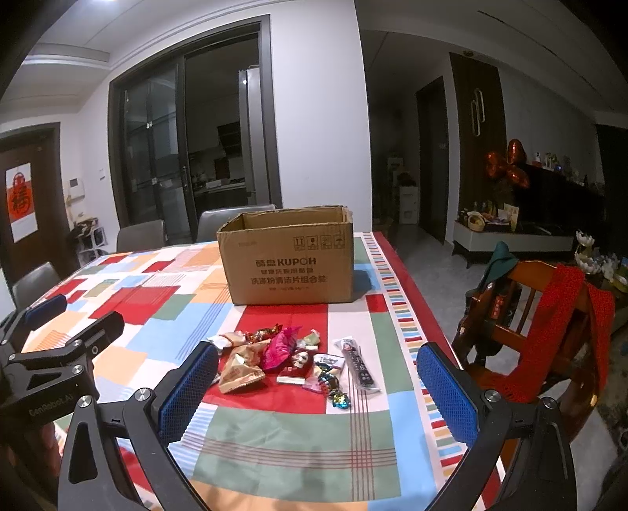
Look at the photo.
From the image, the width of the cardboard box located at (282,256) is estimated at twenty-three centimetres.
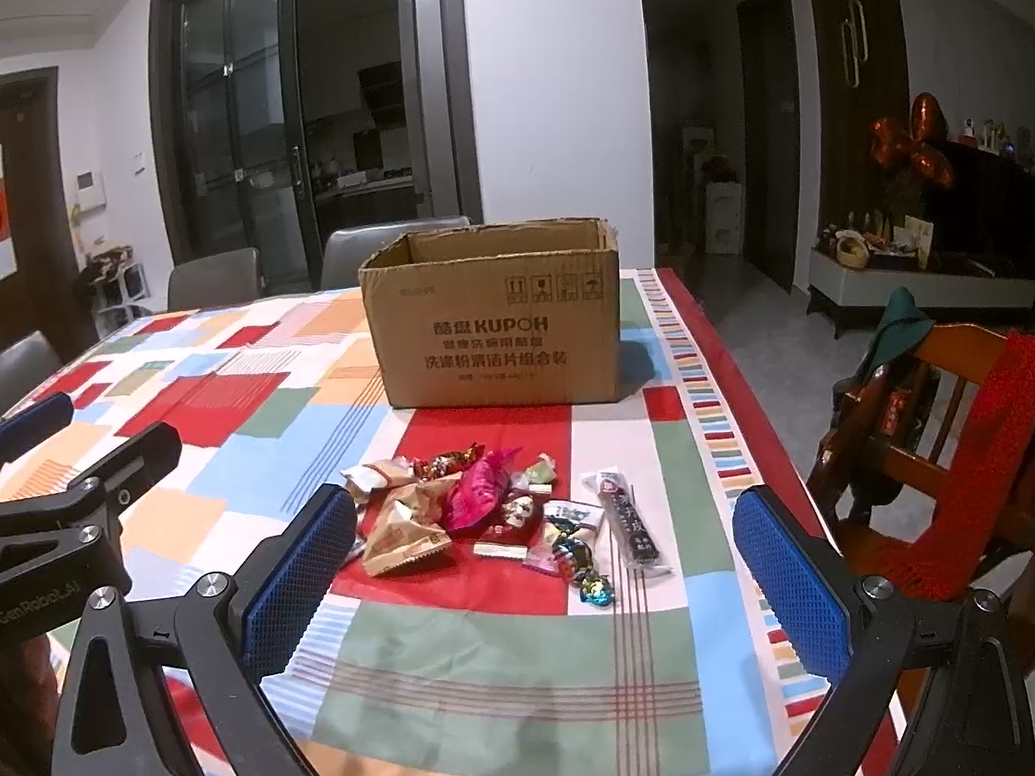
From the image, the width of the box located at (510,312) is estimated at twenty-three centimetres.
